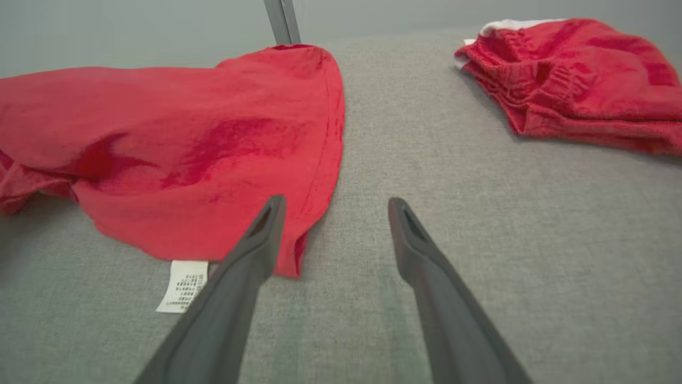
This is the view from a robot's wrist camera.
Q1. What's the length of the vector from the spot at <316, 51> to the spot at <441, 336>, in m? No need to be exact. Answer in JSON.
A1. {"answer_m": 0.30}

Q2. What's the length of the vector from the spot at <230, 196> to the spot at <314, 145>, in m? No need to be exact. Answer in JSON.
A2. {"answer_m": 0.07}

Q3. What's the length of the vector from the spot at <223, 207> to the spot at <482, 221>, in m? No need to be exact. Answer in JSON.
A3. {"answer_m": 0.16}

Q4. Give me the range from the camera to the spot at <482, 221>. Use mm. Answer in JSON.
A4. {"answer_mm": 153}

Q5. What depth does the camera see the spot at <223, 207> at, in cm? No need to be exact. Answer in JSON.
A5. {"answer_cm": 17}

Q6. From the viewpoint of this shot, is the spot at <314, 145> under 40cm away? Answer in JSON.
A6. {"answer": true}

